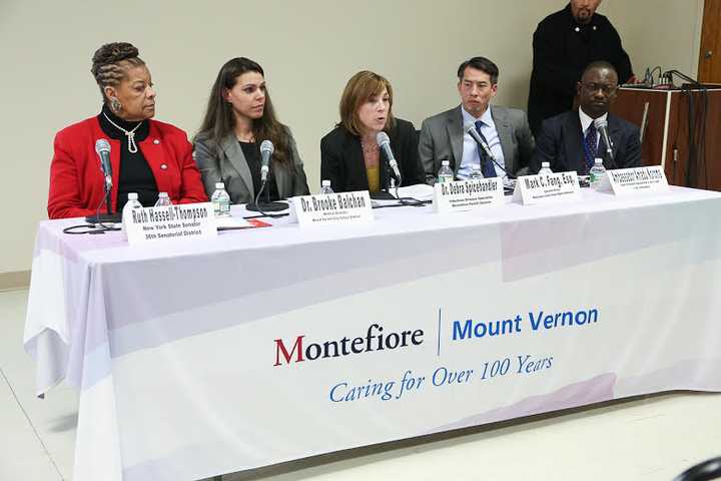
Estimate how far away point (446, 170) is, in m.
3.25
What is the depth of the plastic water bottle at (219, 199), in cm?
266.4
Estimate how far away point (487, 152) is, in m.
3.10
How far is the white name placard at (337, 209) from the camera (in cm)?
245.7
